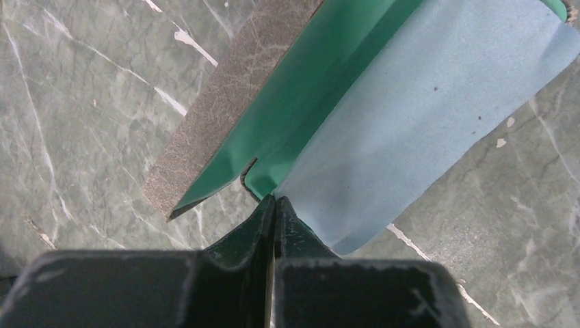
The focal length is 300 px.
Any idea how far pixel (386, 96) is from pixel (555, 188)? (Unit: m) Answer in JSON.
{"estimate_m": 0.095}
How far off is pixel (59, 75) from whoever took this picture? (Unit: m) Answer in JSON.
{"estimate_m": 0.222}
Estimate the camera's range to pixel (386, 96). (Unit: m) Answer in JSON.
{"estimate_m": 0.136}
Looking from the camera, how much further away is pixel (46, 142) than pixel (153, 196)? (Unit: m) Answer in JSON.
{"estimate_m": 0.130}
I'm wondering how far pixel (46, 142) is from pixel (153, 196). (Unit: m) Answer in JSON.
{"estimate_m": 0.199}
Please report the distance between the lens and pixel (555, 188). (Unit: m) Answer in JSON.
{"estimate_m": 0.142}
